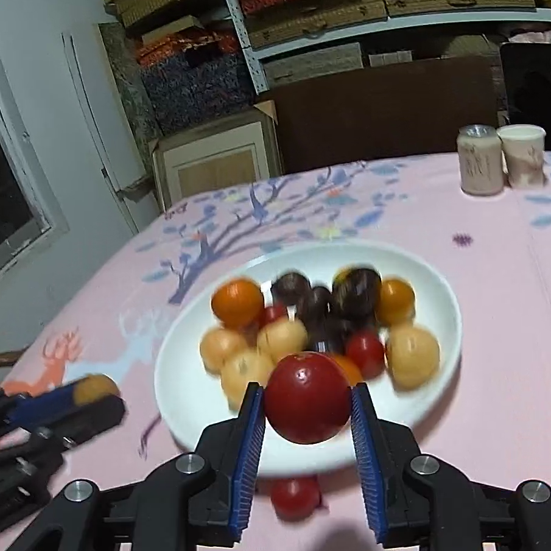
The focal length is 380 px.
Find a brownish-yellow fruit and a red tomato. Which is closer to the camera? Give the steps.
Brownish-yellow fruit: at (413, 347), depth ~ 24.1 cm
Red tomato: at (307, 391), depth ~ 11.1 cm
Comparison: 11.1 < 24.1
Answer: red tomato
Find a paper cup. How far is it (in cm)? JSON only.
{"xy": [520, 138], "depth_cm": 41.1}
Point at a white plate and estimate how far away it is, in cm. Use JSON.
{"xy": [192, 402], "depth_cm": 29.0}
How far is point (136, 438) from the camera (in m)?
0.290
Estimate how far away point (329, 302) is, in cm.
30.9
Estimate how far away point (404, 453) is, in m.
0.088
